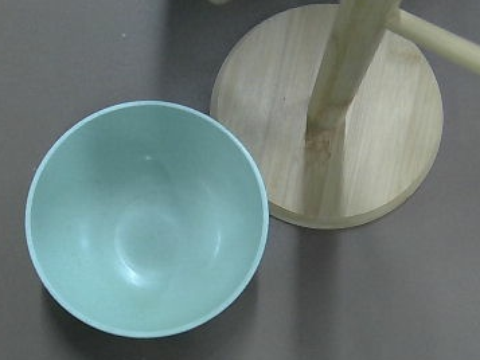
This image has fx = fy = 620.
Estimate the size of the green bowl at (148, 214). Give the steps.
Physical size ≈ 13.3 cm
Edge pixels: (26, 218), (268, 218)
Size in the image = 268 - 26 = 242 px
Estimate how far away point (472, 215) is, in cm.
39.6
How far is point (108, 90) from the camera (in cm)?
41.1
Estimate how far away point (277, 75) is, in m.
0.401
